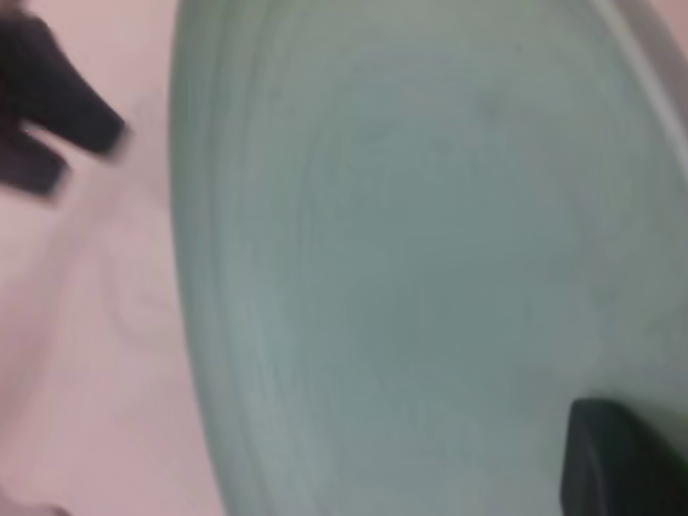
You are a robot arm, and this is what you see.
further back: point (69,17) or point (154,147) = Point (69,17)
further back: point (125,477) or point (109,266) = Point (109,266)
point (21,477) depth estimate = 0.50 meters
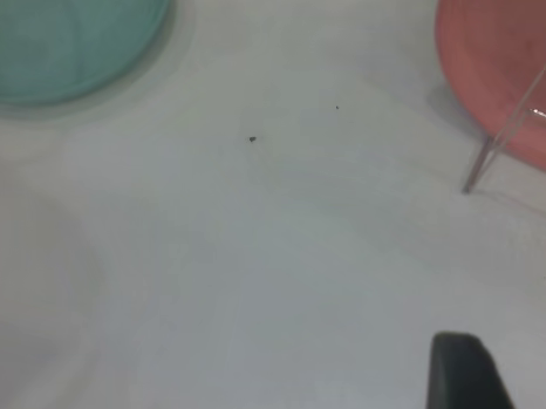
further back: point (466,324) or point (312,5) = Point (312,5)
point (507,260) depth estimate = 0.46 meters
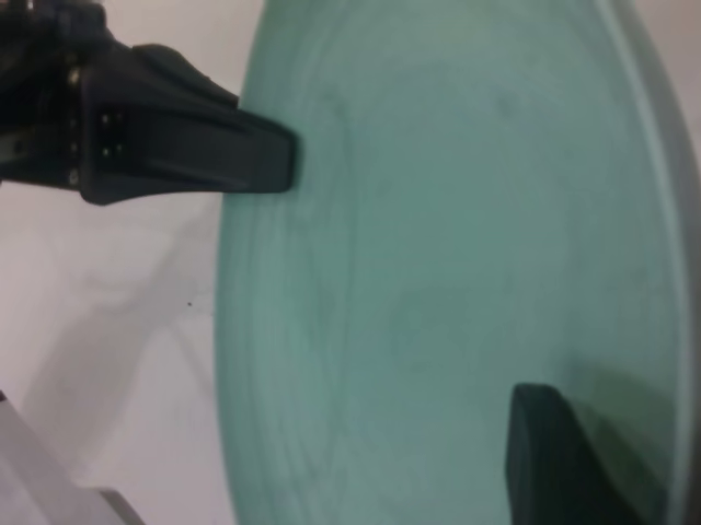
further back: point (54,485) or point (200,423) = Point (54,485)
point (149,265) depth estimate = 0.57 meters
